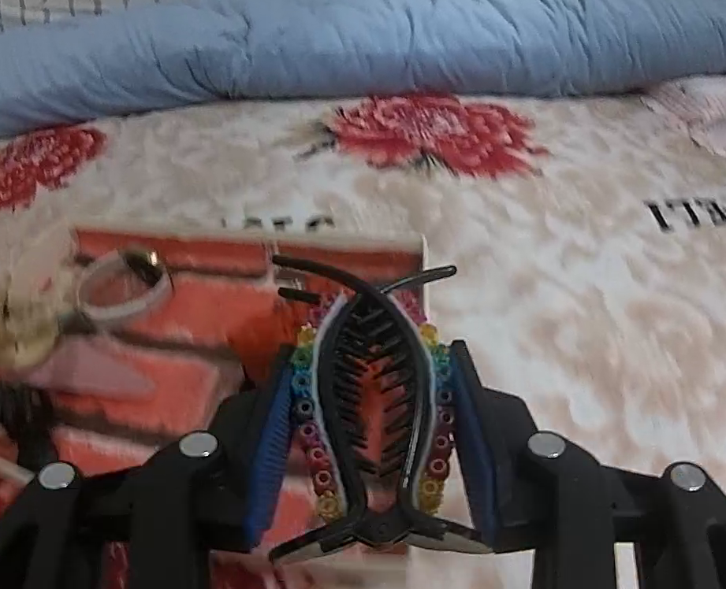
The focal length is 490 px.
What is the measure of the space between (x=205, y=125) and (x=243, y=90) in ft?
0.30

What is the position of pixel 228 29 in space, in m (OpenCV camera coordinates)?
(-0.213, -0.404, 0.651)

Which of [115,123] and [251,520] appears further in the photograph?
[115,123]

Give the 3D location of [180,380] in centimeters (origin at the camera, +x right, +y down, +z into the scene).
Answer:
(-11.9, 5.9, 30.1)

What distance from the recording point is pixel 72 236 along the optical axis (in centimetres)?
40.1

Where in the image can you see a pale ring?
(126, 290)

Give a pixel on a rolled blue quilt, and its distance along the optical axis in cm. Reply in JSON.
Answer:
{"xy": [327, 42], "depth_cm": 63.9}

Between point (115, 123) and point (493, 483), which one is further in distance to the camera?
point (115, 123)

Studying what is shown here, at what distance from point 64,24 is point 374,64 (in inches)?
28.09

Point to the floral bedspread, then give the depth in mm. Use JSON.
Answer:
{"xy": [645, 341], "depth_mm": 302}

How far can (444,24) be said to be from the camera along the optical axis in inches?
25.04

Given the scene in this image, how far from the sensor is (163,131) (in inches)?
24.42

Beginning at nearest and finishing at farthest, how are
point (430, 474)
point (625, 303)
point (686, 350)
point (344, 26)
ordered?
point (430, 474), point (686, 350), point (625, 303), point (344, 26)

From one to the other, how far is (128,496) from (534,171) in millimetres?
507

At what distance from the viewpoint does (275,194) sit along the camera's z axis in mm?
466

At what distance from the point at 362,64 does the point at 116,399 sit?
560 mm

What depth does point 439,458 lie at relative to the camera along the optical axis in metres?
0.10

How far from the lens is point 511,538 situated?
6.8 centimetres

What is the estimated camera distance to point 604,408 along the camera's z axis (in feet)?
0.88

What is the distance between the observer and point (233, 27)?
654mm
